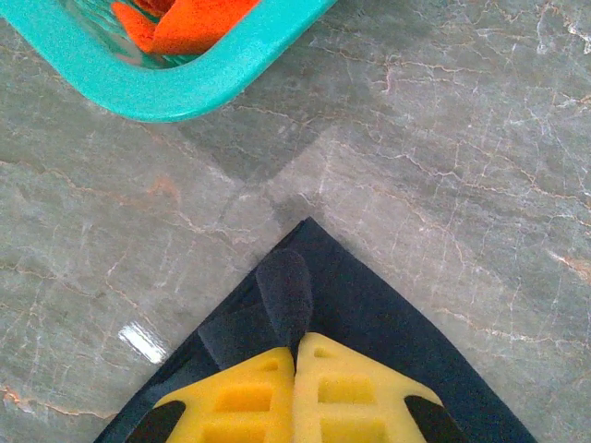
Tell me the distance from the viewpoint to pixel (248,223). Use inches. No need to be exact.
About 8 in
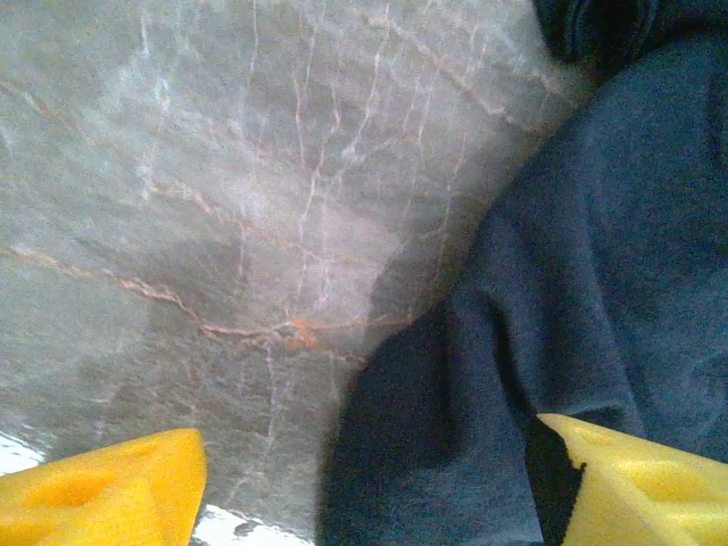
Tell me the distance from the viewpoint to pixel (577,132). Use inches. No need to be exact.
About 5 in
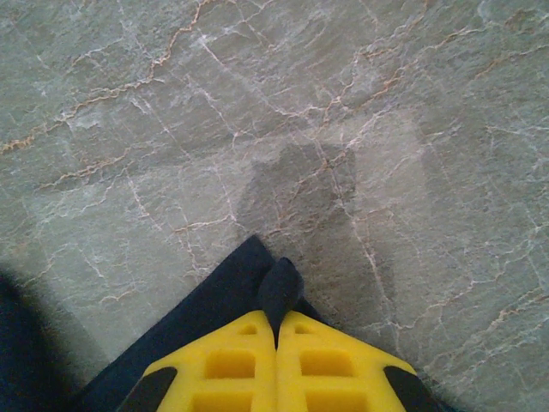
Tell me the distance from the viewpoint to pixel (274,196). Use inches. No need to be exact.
About 4 in
